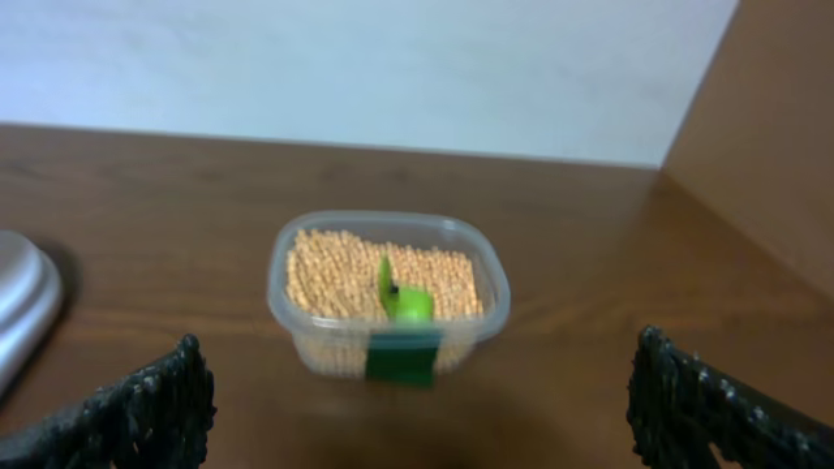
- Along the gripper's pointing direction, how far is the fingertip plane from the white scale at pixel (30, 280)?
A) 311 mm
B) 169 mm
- B) 169 mm
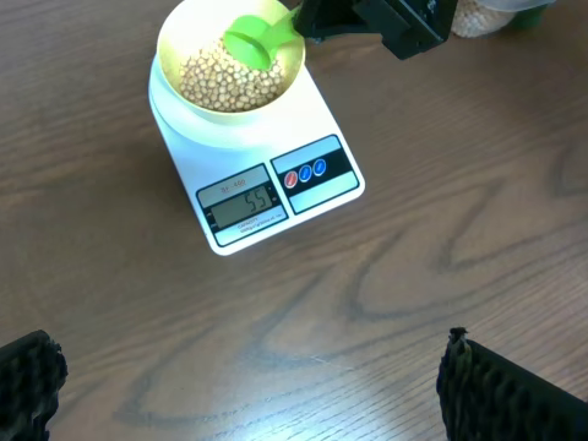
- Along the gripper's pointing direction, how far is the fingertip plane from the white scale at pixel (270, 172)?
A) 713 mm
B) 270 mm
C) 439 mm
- B) 270 mm
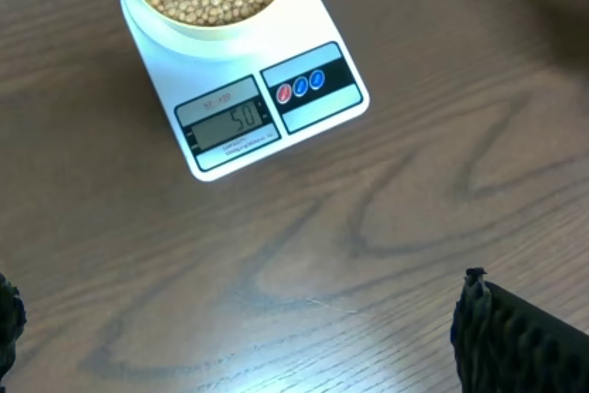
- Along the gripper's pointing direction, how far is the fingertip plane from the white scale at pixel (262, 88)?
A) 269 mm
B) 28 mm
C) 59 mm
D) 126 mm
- A) 269 mm
